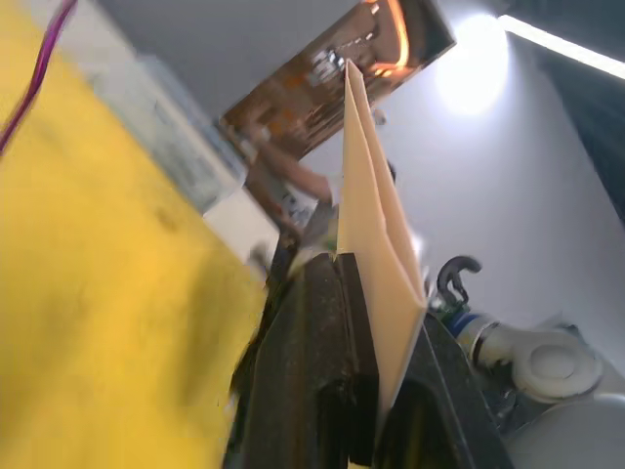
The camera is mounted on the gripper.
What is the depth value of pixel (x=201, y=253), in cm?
It's about 42 cm away.
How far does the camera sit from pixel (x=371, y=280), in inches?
About 3 in.
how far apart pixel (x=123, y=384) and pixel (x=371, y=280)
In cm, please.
Approximately 24 cm.
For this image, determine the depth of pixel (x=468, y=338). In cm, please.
Pixel (x=468, y=338) sits about 37 cm away.
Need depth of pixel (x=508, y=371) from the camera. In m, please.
Depth: 0.32 m.
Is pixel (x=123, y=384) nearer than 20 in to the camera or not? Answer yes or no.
Yes.
